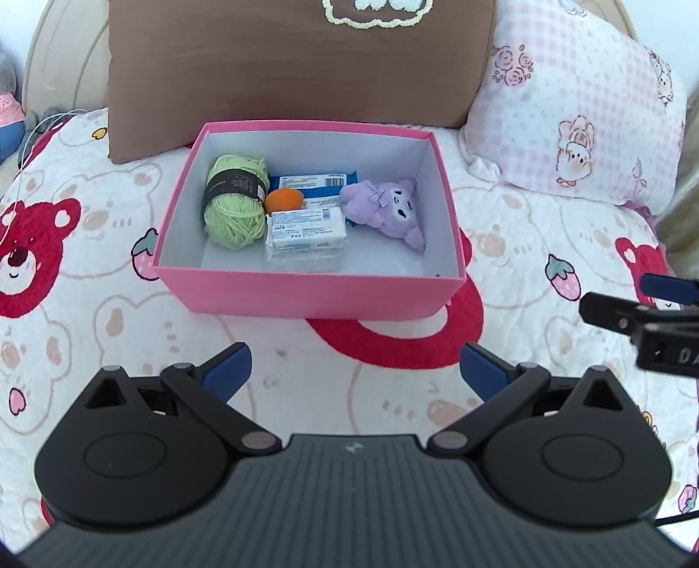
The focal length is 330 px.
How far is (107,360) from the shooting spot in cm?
29.1

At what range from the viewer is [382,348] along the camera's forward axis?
1.140ft

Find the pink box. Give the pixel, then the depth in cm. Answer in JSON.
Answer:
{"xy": [306, 295], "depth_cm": 29.8}

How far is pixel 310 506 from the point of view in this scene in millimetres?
43

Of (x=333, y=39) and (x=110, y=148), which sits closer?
(x=333, y=39)

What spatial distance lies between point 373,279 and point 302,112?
322 millimetres

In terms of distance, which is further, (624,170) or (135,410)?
(624,170)

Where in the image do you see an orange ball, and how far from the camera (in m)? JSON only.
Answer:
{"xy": [284, 200], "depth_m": 0.374}

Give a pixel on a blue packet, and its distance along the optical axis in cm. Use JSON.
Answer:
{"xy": [315, 180], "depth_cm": 41.4}

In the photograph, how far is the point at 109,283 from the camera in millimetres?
336

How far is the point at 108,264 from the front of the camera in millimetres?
346

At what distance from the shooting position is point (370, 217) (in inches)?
14.89

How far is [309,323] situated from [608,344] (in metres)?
0.436

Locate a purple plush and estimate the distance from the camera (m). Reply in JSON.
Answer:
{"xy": [385, 210], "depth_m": 0.386}

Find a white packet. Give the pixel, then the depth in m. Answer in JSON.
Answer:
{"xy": [308, 227], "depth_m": 0.348}

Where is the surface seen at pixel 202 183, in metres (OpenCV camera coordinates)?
(-0.182, -0.104, 0.358)

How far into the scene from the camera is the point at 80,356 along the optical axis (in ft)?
0.921

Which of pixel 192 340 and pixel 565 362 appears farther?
pixel 565 362

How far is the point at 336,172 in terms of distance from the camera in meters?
0.428

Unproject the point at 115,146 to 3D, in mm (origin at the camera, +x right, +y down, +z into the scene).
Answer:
(-388, -202, 404)

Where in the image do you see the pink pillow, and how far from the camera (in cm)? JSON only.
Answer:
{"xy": [568, 101], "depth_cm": 40.9}

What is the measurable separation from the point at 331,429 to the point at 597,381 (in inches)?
10.72
